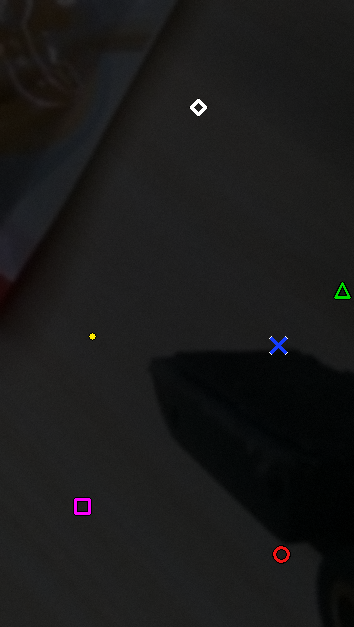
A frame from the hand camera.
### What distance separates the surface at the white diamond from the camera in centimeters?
13.9 cm

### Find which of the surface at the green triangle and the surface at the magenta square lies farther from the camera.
the surface at the magenta square

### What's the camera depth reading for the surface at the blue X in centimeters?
13.4 cm

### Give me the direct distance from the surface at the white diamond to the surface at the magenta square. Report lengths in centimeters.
8.7 cm

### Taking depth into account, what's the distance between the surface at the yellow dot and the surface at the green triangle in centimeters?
5.5 cm

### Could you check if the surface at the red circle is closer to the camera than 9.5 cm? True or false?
false

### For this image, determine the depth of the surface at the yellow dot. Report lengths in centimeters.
15.2 cm

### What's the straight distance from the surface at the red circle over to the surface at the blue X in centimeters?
3.7 cm

